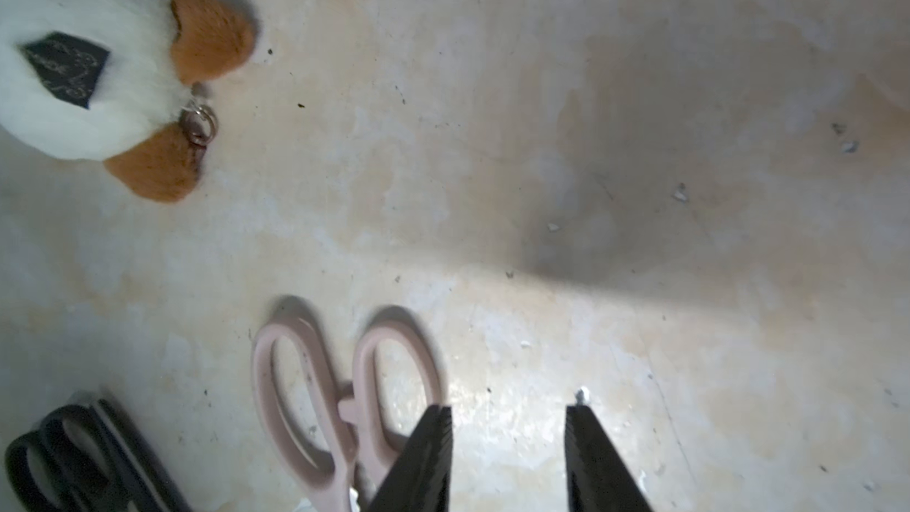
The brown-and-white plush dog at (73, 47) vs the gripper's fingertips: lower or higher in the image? higher
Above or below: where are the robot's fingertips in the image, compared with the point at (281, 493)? above
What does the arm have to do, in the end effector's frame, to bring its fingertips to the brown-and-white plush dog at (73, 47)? left by 13.0 cm; up by 8.0 cm; forward by 5.7 cm
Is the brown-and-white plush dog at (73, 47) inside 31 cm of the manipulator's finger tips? yes
